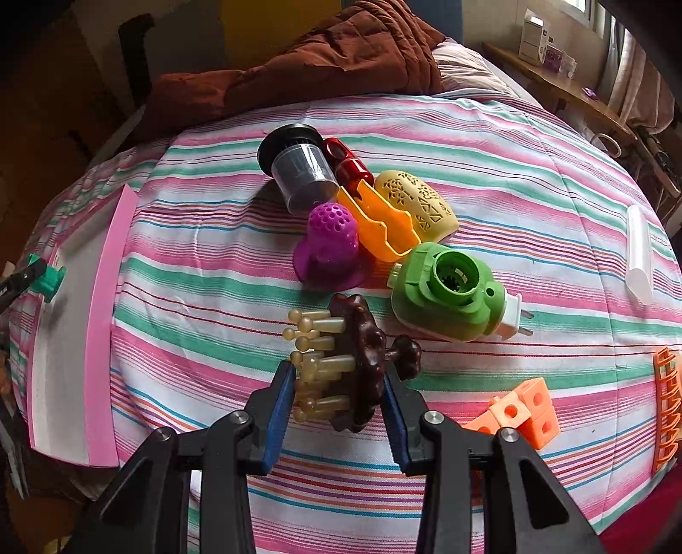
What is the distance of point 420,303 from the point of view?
0.13 meters

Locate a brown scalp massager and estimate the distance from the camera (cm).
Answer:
[362,362], 9.5 cm

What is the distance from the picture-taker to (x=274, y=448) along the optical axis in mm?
72

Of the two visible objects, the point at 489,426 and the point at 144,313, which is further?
the point at 144,313

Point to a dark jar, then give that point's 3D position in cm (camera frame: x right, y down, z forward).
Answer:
(298, 170), at (-2.7, -9.3, 17.3)

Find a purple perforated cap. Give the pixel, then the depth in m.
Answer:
[330, 238], 0.149 m

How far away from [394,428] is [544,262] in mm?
191

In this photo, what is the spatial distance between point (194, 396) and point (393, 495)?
0.14 meters

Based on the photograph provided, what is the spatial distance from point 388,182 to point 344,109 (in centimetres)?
18.3

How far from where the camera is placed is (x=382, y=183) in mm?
182

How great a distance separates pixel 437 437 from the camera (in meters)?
0.07

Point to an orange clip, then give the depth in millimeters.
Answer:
(379,222), 153 millimeters

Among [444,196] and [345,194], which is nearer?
[345,194]

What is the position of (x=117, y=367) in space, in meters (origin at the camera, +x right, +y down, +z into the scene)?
(-0.179, 0.057, 0.154)

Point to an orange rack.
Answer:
(667, 404)

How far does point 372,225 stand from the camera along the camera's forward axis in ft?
0.52

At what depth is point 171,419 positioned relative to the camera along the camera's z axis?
0.13m

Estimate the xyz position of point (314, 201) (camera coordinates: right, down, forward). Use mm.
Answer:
(-15, -70, 181)

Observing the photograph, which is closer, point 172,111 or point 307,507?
point 307,507

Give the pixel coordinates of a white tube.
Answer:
[638, 252]

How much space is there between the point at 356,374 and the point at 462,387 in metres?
0.08

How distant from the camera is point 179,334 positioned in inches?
6.54

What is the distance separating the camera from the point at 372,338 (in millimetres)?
99
